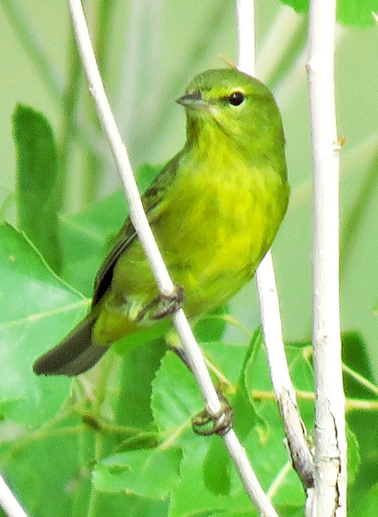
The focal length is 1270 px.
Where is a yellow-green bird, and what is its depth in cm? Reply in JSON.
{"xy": [192, 217], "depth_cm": 37.0}
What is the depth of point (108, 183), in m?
0.532
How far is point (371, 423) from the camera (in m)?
0.373
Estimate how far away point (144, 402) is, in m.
0.392
